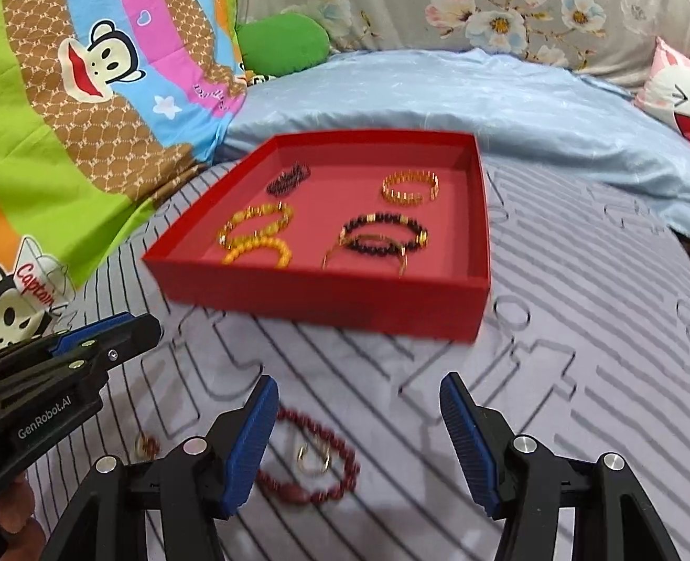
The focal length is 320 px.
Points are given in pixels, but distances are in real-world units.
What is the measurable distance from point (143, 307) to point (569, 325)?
335mm

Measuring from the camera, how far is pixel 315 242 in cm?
27.2

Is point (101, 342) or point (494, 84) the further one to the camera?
point (494, 84)

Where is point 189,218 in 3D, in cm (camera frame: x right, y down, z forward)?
(-13.7, -5.6, 26.0)

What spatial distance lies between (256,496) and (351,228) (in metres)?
0.213

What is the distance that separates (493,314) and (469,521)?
12.7 cm

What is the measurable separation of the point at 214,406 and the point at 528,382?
7.23 inches

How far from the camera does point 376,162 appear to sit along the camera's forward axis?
0.359 meters

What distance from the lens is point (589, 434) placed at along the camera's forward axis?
0.401 feet

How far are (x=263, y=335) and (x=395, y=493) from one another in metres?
0.128

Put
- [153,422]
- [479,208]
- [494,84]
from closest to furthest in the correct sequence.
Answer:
[153,422] → [479,208] → [494,84]

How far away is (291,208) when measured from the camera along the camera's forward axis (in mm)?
311

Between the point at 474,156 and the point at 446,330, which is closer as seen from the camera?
the point at 446,330

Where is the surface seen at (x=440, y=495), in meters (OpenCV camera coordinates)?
(0.044, 0.100, 0.122)

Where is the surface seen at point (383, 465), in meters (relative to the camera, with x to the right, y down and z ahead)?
(0.018, 0.089, 0.138)

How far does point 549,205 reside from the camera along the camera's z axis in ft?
0.892

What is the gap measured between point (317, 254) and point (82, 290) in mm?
287

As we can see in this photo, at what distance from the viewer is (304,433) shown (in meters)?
0.156

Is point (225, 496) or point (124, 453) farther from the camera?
point (124, 453)

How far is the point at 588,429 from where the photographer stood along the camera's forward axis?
0.124 m

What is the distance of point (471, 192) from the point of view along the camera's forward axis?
0.289 metres

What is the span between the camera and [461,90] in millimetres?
527

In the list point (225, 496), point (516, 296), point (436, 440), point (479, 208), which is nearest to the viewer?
point (225, 496)
